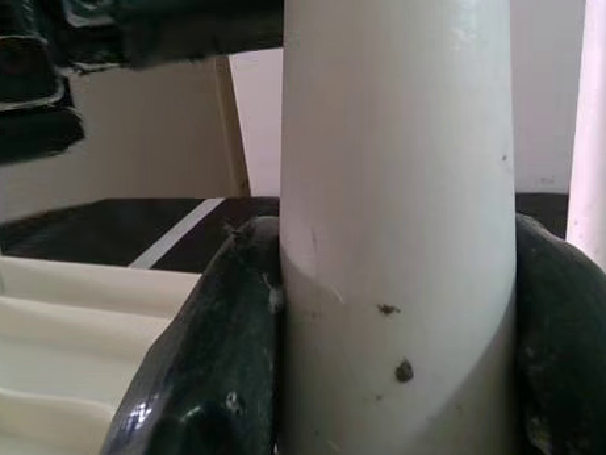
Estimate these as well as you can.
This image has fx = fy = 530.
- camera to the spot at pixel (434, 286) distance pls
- The spot at pixel (434, 286) has a depth from the camera of 64 mm.
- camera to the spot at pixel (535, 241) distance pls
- The spot at pixel (535, 241) has a depth from the camera of 73 mm.
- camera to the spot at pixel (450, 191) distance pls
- The spot at pixel (450, 191) has a depth from the camera of 64 mm.
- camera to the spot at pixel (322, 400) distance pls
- The spot at pixel (322, 400) has a depth from the camera of 68 mm.
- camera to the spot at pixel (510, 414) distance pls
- The spot at pixel (510, 414) has a depth from the camera of 69 mm.
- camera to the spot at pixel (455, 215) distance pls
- The spot at pixel (455, 215) has a depth from the camera of 64 mm.
